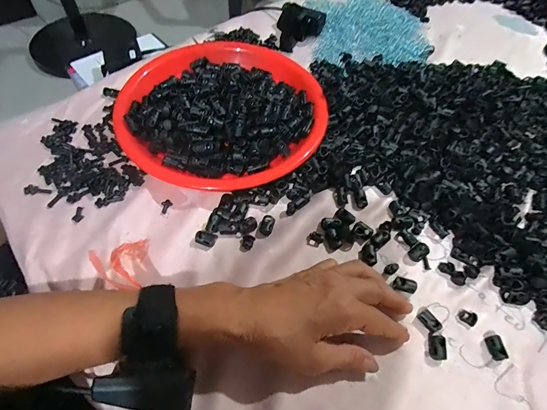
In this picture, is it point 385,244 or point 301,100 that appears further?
point 301,100

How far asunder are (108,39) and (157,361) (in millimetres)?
1386

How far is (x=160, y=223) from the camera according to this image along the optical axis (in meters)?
0.342

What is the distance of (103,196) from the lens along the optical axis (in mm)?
352

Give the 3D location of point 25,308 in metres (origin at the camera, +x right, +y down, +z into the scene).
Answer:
(-0.172, 0.072, 0.220)

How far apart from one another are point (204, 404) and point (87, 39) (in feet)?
4.611

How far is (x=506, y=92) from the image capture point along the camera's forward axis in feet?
1.463

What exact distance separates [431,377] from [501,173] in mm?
254

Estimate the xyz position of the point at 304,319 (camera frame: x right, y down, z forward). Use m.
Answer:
(0.023, 0.084, 0.243)

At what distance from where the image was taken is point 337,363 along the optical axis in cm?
25.5

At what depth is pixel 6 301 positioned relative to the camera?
225 mm

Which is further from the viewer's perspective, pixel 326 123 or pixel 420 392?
pixel 326 123

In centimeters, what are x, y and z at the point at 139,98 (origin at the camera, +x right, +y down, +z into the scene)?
(-17.2, -13.6, 41.3)

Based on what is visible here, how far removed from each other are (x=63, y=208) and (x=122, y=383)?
0.667 ft

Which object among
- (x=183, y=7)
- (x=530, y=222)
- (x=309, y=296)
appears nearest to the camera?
(x=309, y=296)

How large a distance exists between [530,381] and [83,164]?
1.602ft

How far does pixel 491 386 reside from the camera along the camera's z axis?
0.932 feet

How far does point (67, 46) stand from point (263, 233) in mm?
1319

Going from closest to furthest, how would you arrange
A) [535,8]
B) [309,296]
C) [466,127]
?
1. [309,296]
2. [466,127]
3. [535,8]

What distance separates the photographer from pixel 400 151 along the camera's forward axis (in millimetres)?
398

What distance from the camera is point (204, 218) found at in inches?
13.73

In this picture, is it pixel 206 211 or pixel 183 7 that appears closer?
pixel 206 211

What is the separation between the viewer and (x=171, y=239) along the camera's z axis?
0.335m
